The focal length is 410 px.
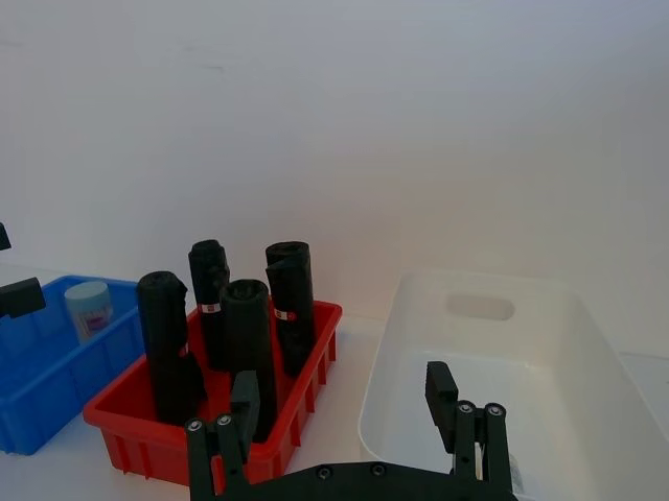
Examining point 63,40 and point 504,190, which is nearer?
point 504,190

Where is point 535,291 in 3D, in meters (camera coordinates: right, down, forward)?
(0.232, 0.047, 0.470)

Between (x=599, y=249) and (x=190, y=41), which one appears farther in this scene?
(x=190, y=41)

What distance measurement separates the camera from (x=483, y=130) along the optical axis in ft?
1.57

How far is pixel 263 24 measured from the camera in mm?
506

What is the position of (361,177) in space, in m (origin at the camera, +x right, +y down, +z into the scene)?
(0.037, -0.096, 0.543)

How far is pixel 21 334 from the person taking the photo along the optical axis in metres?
0.53

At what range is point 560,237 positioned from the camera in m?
0.50

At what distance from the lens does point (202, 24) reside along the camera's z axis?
527mm

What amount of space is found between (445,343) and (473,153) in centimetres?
23.7

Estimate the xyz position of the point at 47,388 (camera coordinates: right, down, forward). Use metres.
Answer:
(-0.278, 0.134, 0.396)

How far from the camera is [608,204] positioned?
1.538 feet

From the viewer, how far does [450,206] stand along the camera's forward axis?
1.718 feet

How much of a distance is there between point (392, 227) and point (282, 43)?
272 mm

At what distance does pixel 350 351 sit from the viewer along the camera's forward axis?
0.55m

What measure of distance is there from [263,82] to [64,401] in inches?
17.02

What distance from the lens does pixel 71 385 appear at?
0.43m

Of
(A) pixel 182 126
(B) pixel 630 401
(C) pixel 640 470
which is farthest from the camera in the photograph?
(A) pixel 182 126

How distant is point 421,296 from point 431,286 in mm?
17

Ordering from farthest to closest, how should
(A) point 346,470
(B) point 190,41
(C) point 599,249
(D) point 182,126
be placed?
(D) point 182,126 > (B) point 190,41 > (C) point 599,249 > (A) point 346,470

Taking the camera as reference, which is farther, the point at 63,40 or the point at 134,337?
the point at 63,40

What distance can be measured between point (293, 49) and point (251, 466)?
459 millimetres

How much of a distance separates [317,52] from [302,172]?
15.1 cm
